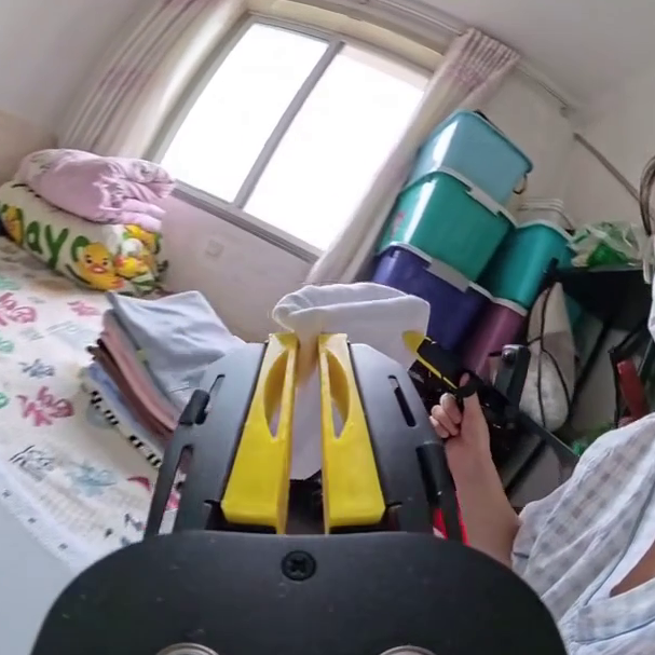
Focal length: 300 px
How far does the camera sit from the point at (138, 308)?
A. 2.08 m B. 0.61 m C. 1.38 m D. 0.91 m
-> B.
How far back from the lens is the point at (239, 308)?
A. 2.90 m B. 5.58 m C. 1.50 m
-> C.
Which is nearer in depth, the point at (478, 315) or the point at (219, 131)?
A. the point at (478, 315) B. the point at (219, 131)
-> A.
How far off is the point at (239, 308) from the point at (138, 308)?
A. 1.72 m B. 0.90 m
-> B.
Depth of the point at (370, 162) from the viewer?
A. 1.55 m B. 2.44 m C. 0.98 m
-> A.
